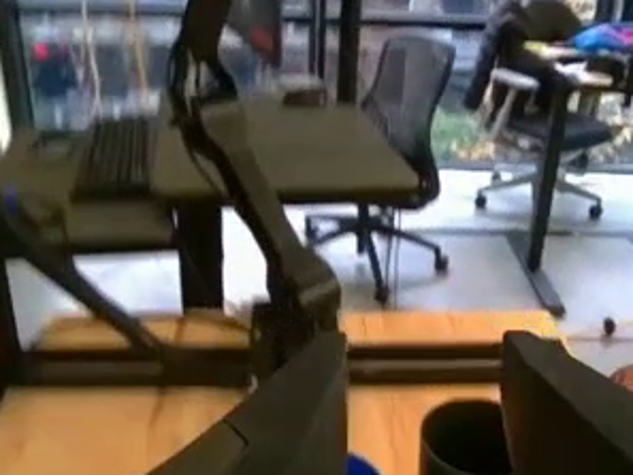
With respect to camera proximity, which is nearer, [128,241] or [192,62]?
[192,62]

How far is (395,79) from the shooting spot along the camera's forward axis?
294.4 cm

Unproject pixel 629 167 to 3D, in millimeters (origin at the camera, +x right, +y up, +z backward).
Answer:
(1933, 434, -4137)

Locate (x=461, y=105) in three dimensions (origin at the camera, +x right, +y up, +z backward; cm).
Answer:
(83.8, 76.0, -394.1)

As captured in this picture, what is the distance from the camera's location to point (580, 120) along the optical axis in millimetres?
3655

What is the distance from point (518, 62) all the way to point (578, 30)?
1.165 ft

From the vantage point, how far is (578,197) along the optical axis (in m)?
3.780

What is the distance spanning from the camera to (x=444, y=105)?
3.980 metres

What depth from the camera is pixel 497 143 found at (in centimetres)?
401.7

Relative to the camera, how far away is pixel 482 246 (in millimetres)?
3215

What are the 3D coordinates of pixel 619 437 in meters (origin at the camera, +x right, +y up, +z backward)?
(0.031, -0.020, -0.068)

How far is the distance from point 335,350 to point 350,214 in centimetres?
313.2

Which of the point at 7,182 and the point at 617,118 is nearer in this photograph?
the point at 7,182

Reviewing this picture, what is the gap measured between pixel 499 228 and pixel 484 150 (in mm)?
822

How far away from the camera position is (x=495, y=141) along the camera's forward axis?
3.950 metres

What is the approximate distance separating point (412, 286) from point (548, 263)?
0.674m

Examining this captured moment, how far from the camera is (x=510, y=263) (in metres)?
3.061

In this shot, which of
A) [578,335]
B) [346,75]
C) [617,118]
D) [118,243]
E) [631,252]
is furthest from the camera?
[617,118]

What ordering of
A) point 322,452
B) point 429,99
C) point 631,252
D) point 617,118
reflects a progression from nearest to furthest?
point 322,452
point 429,99
point 631,252
point 617,118

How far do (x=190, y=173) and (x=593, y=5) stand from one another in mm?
3556

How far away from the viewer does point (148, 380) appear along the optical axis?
918mm

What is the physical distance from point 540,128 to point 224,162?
3.015m

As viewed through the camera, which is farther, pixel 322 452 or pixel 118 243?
pixel 118 243
